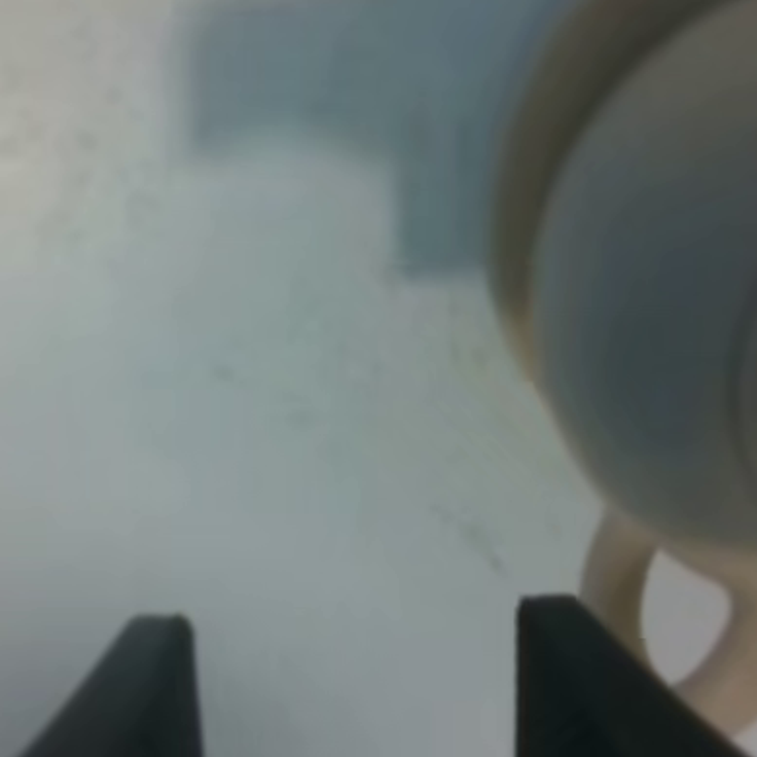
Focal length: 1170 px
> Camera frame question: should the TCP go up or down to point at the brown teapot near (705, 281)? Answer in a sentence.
In the gripper's camera frame, the direction toward the brown teapot near (705, 281) is up.
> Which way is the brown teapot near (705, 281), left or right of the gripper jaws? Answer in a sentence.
The side of the gripper that the brown teapot near (705, 281) is on is the right.
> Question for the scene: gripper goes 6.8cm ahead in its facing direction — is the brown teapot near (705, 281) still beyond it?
Nope.
